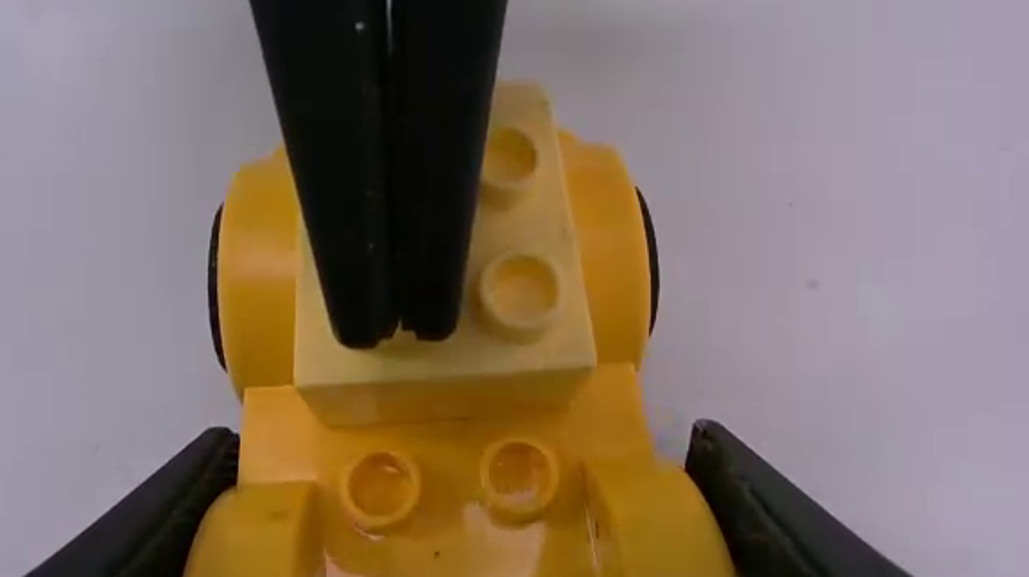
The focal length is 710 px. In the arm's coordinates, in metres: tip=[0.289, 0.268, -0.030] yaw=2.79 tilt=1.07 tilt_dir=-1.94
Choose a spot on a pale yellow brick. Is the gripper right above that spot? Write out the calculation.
Pale yellow brick: pixel (492, 353)
Going straight down, the gripper lands at: (462, 466)
Gap right in the image ≈ 0.002 m
Gap up in the image ≈ 0.005 m
Image right, in the arm's axes = (cos(yaw), sin(yaw)) = (cos(2.79), sin(2.79)) = (-0.939, 0.344)
Image up, in the arm's axes = (-sin(yaw), cos(yaw)) = (-0.344, -0.939)
Move = gap right × image right + gap up × image up = 0.002 × (-0.939, 0.344) + 0.005 × (-0.344, -0.939) = (-0.004, -0.004) m
New position = tip + move = (0.289, 0.268) + (-0.004, -0.004) = (0.285, 0.264) m
Distance to move = √((-0.004)² + (-0.004)²) = 0.006 m
Lined up (within 0.02 m)? 0.006 < 0.02, so yes
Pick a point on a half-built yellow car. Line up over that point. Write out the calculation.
Half-built yellow car: pixel (441, 559)
Going straight down, the gripper lands at: (462, 466)
Gap right in the image ≈ -0.002 m
Gap up in the image ≈ -0.014 m
Image right, in the arm's axes = (cos(yaw), sin(yaw)) = (cos(2.79), sin(2.79)) = (-0.939, 0.344)
Image up, in the arm's axes = (-sin(yaw), cos(yaw)) = (-0.344, -0.939)
Move = gap right × image right + gap up × image up = -0.002 × (-0.939, 0.344) + (-0.014) × (-0.344, -0.939) = (0.007, 0.012) m
New position = tip + move = (0.289, 0.268) + (0.007, 0.012) = (0.296, 0.280) m
Distance to move = √(0.007² + 0.012²) = 0.014 m
Lined up to begin with (within 0.02 m)? 0.014 < 0.02, so yes
